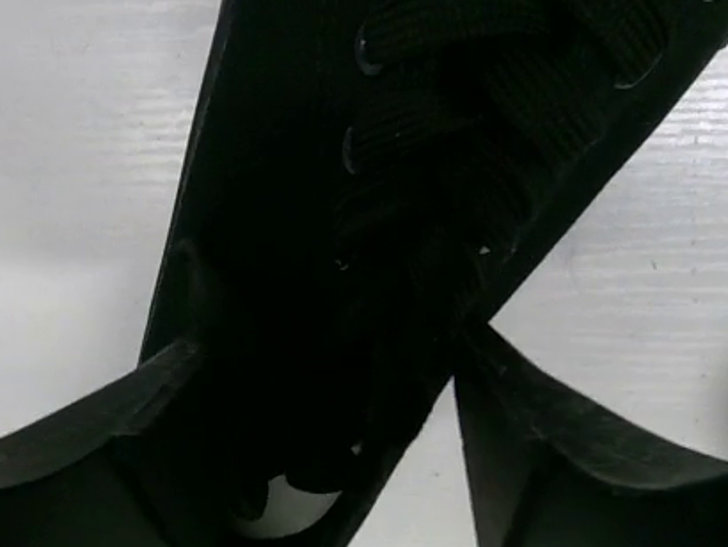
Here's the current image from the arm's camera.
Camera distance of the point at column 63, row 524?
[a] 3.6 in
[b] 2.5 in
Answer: [b] 2.5 in
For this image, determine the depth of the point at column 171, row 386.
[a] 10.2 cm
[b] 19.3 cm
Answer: [a] 10.2 cm
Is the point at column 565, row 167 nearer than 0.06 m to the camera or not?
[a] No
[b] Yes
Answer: [a] No
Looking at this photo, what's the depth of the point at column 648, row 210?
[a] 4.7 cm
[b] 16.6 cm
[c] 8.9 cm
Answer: [b] 16.6 cm
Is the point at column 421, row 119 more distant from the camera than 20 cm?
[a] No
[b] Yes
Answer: [a] No
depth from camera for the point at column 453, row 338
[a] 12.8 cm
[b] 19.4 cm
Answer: [a] 12.8 cm
